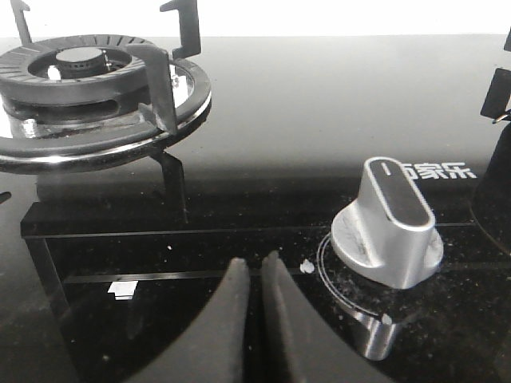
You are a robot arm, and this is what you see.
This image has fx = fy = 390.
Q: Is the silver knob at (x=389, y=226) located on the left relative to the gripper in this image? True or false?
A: false
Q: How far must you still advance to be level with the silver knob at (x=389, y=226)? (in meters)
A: approximately 0.025 meters
